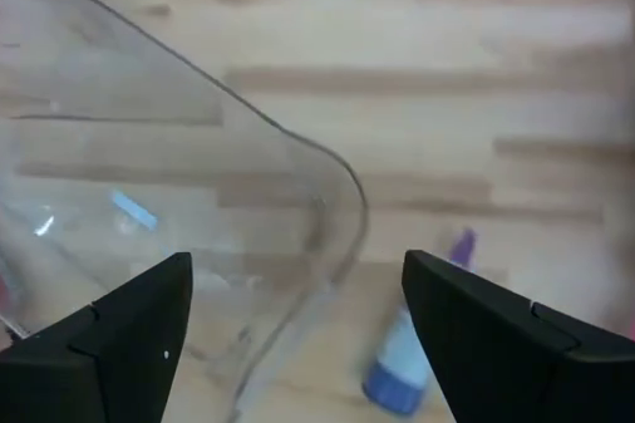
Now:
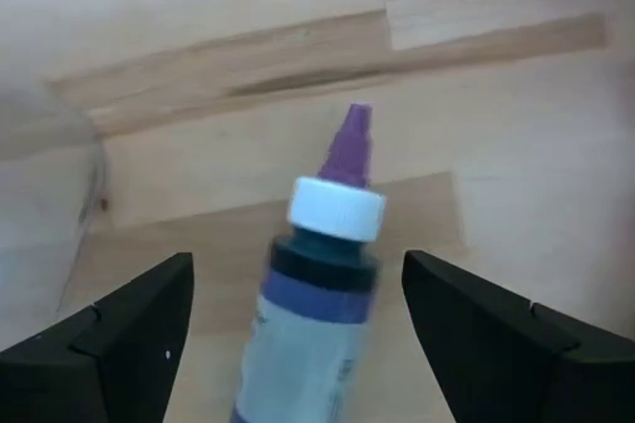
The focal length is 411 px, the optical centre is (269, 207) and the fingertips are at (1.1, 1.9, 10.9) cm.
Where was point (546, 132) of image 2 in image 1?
[561, 261]
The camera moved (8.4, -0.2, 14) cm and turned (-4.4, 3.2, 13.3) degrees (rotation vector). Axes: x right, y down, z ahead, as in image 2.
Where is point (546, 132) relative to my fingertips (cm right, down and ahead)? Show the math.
Same point in image 1: (561, 261)
Lens distortion: small
With the camera's turn undone = (561, 261) rotated by (4.4, -3.2, -13.3) degrees = (528, 165)
Parallax in y = 165 - 132 = 33 px
Pixels from centre = 165 - 207 = -42 px
Depth = (focal length * move down - pixels from centre * move ahead) / parallax = (411 * (-0.2) - (-42) * 14) / 33 = (-82.2 - (-588)) / 33 = 505.8 / 33 = 15.3 cm
Right of the camera = (x - centre x) * depth / focal length = (546 - 269) * 15.3 / 411 = 10.3 cm
Down from the camera = (y - centre y) * depth / focal length = (132 - 207) * 15.3 / 411 = -2.8 cm
From the fingertips = (right, down, depth) - fingertips = (10.3, -2.8, 15.3) - (1.1, 1.9, 10.9) = (9.2, -4.7, 4.4) cm
Would closing now pinch that exact spot? no
